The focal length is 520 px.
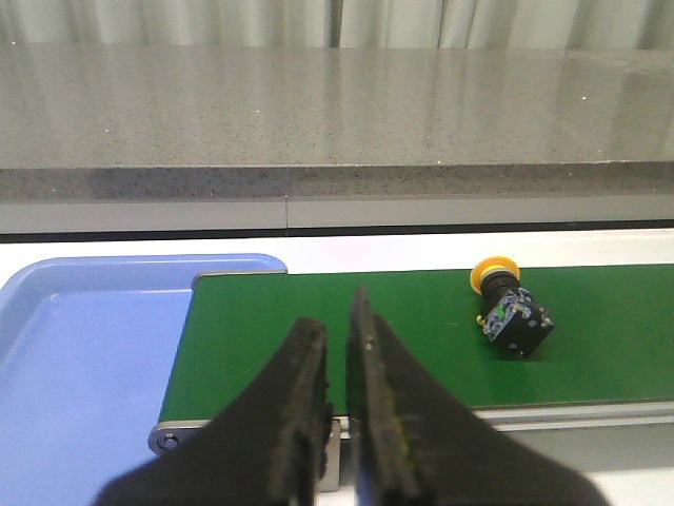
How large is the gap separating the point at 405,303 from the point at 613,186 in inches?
13.80

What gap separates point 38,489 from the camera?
1.110ft

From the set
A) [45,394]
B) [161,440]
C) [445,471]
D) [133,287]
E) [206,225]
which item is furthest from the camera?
[206,225]

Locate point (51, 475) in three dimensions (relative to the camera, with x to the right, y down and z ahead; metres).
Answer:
(-0.192, 0.164, 0.347)

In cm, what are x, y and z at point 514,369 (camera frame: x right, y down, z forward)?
(12.0, 9.5, 35.2)

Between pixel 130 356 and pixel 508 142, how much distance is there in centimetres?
48.8

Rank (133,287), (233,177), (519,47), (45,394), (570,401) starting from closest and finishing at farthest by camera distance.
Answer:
(570,401)
(45,394)
(133,287)
(233,177)
(519,47)

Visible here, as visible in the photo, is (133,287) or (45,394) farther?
(133,287)

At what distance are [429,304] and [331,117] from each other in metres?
0.39

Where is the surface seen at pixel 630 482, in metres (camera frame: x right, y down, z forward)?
(0.201, 0.174, 0.358)

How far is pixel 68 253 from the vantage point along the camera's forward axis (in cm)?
58.3

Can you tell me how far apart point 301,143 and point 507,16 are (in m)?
0.77

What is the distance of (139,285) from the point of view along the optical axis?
1.704 ft

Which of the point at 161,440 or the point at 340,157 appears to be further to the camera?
the point at 340,157

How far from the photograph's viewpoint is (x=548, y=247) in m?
0.61

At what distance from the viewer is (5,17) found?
1.06 metres

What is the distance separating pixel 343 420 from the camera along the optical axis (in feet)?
1.08

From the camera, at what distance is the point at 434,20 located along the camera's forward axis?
1146mm

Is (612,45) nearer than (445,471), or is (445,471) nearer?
(445,471)

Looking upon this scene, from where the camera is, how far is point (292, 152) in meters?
0.61

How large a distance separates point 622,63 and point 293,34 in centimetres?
66.5

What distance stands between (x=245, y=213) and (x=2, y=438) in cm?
32.0

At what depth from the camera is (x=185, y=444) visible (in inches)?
2.66
